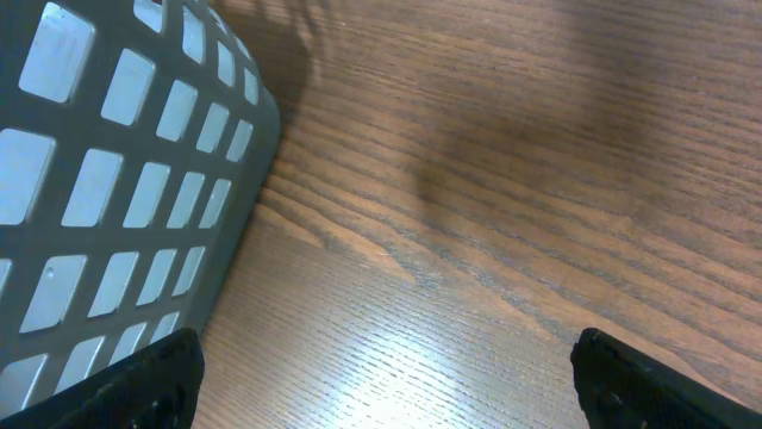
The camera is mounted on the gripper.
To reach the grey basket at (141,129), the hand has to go left.
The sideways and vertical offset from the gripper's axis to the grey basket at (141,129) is 7.8 cm left and 4.3 cm up.
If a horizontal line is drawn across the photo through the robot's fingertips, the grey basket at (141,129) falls above it.
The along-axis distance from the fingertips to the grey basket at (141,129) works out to 5.3 cm.
